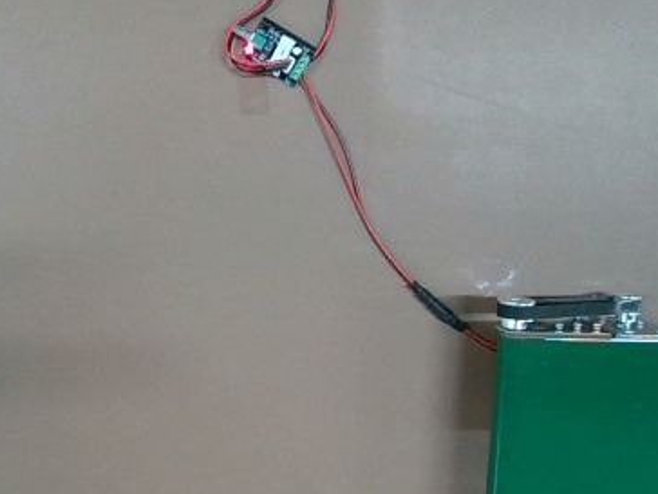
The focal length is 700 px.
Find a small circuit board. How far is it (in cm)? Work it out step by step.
Position in the image: (272, 44)
Opposite edges: (250, 34), (304, 68)
Apparent size = √((304 − 250)² + (68 − 34)²) = 64 px
Physical size ≈ 4.9 cm
Depth = focal length × physical size / apparent size = 700 × 4.9 / 64 = 53.6 cm
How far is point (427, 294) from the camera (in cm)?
58.3
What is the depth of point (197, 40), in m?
0.556
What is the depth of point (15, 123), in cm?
56.7
